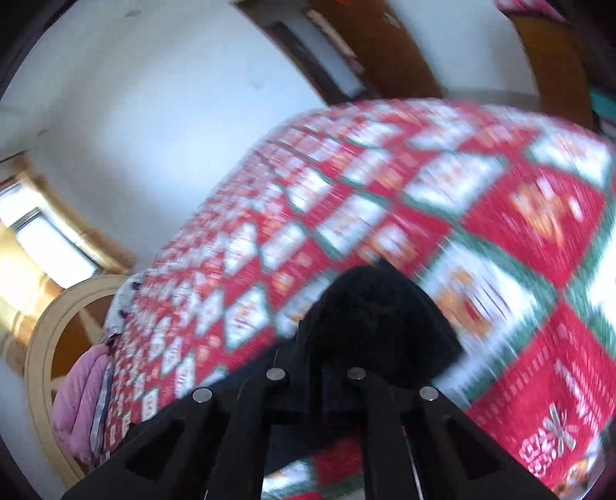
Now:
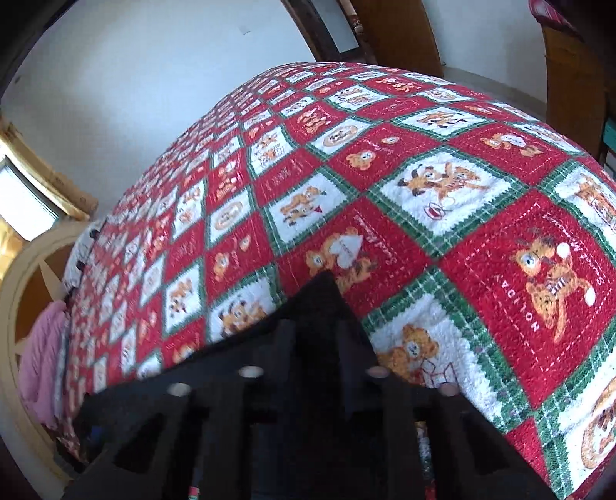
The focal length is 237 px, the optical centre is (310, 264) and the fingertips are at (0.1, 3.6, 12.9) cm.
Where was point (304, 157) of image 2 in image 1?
[341, 188]
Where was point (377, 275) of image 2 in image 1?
[422, 250]
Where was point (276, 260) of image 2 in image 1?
[336, 264]
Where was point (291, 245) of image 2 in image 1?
[346, 251]
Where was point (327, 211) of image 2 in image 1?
[371, 221]
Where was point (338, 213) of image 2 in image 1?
[381, 221]
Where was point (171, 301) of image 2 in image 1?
[233, 321]
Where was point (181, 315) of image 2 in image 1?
[245, 329]
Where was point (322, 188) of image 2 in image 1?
[362, 207]
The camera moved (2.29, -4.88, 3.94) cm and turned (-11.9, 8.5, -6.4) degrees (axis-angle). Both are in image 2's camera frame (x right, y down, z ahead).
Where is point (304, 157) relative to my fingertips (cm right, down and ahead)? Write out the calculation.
In image 1: (341, 188)
Lens distortion: too large to triangulate
Depth by eye ≈ 30.7 cm
Right of the camera ≈ -0.8 cm
Down from the camera ≈ -15.1 cm
Offset = (right, down, depth) − fingertips = (-0.8, -15.1, 30.7) − (0.1, 3.6, 12.9) = (-0.9, -18.7, 17.8) cm
Would the fingertips close on that exact spot? no
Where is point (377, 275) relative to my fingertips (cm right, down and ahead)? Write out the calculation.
In image 1: (422, 250)
Lens distortion: small
With the camera's turn undone = (422, 250) rotated by (11.9, -8.5, 6.4) degrees = (387, 212)
Parallax in y = 212 − 275 = -63 px
Pixels from centre = 212 − 264 = -52 px
Depth = (focal length × move down − pixels from centre × move ahead) ÷ parallax = (237 × (-4.88) − (-52) × 3.94) ÷ (-63) = (-1156.56 − (-204.88)) ÷ (-63) = -951.68 ÷ (-63) = 15.1 cm
Right of the camera = (x − centre x) × depth ÷ focal length = (377 − 310) × 15.1 ÷ 237 = 4.3 cm
Down from the camera = (y − centre y) × depth ÷ focal length = (275 − 264) × 15.1 ÷ 237 = 0.7 cm
Offset = (right, down, depth) − fingertips = (4.3, 0.7, 15.1) − (0.1, 3.6, 12.9) = (4.2, -2.9, 2.2) cm
Would the fingertips close on that exact spot? no
